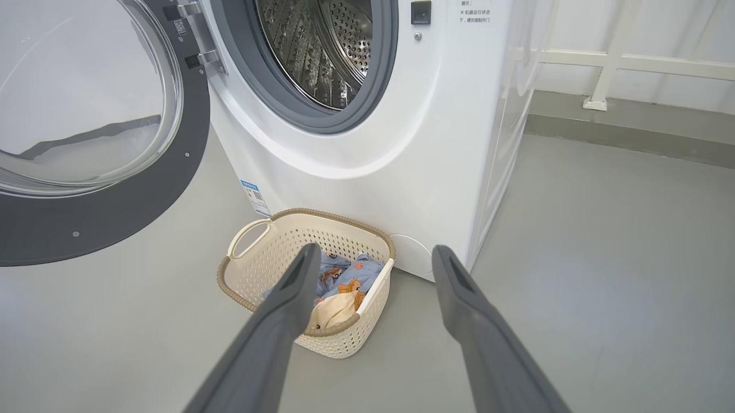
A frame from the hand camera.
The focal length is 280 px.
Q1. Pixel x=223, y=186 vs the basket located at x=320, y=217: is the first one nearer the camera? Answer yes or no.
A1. No

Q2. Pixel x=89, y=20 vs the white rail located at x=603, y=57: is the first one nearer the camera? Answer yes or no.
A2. Yes

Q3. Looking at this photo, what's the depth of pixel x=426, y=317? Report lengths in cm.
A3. 50.3 cm

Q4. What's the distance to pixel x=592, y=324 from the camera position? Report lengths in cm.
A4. 46.1 cm

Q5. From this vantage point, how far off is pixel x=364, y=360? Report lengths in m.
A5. 0.454 m

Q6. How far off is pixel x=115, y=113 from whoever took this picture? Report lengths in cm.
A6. 42.3 cm

